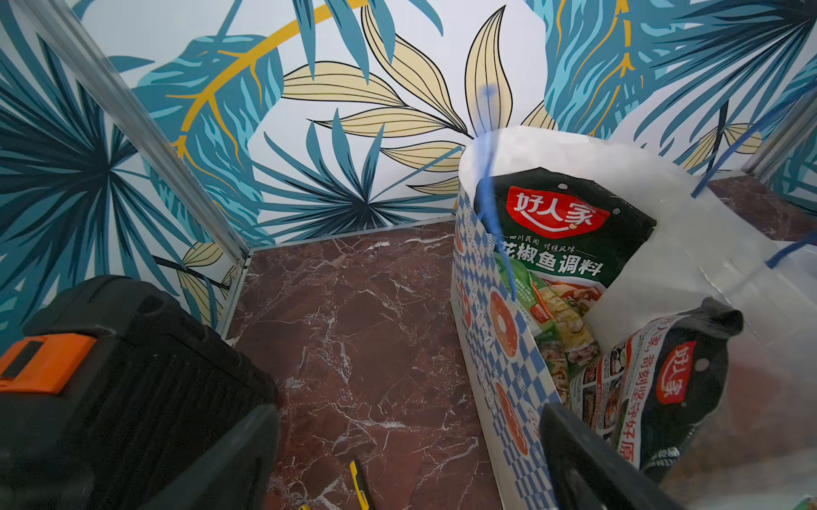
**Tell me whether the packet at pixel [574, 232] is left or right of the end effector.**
right

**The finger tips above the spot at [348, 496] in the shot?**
yes

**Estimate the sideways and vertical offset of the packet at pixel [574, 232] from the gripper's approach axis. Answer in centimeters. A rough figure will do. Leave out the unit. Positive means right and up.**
19, -4

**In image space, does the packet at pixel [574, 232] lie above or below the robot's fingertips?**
above

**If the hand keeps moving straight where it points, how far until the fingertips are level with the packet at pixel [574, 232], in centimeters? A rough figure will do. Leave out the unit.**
24

